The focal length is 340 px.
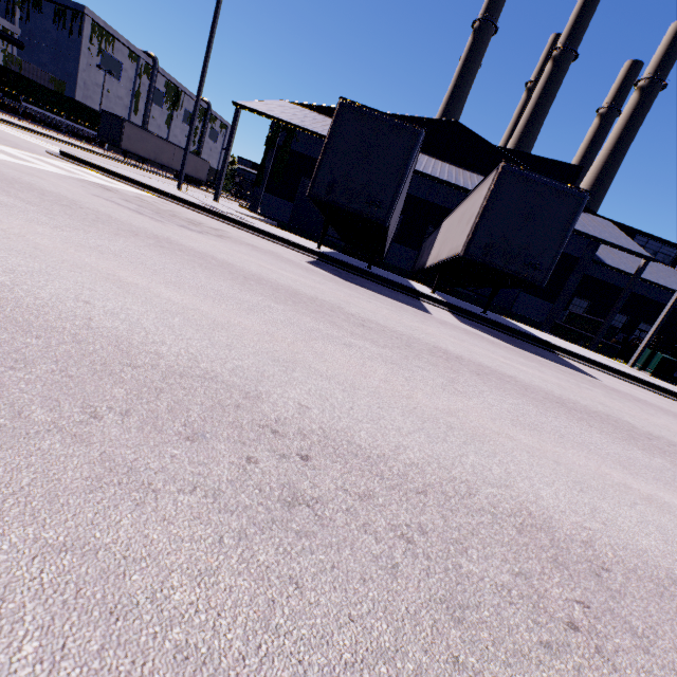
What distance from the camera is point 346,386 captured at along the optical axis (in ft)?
9.00

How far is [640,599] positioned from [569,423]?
9.26ft

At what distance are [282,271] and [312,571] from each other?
20.8 feet

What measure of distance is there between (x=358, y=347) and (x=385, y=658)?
3.00 meters

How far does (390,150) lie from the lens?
973 centimetres

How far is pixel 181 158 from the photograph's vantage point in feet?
137

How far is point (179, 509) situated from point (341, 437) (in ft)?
3.29

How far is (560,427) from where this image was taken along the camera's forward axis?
3820mm

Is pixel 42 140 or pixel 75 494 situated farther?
pixel 42 140

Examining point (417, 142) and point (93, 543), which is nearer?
point (93, 543)

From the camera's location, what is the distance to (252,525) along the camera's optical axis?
1.26m

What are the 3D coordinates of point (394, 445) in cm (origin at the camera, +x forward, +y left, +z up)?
(215, -35, -68)

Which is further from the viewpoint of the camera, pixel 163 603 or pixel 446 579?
pixel 446 579

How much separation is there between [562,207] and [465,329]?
4.61 metres

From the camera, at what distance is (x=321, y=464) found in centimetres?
172

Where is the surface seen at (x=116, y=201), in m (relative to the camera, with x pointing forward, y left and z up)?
(7.71, 5.05, 3.12)

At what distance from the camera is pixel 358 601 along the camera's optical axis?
1138mm

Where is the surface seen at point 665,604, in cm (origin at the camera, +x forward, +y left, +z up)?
(168, -163, -132)

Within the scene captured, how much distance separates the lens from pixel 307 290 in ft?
19.8

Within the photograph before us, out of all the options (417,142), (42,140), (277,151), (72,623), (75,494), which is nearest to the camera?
(72,623)

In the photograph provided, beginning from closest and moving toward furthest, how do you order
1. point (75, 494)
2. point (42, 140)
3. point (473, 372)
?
point (75, 494)
point (473, 372)
point (42, 140)

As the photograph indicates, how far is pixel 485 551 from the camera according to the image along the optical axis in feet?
5.16

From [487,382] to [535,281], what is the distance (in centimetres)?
706
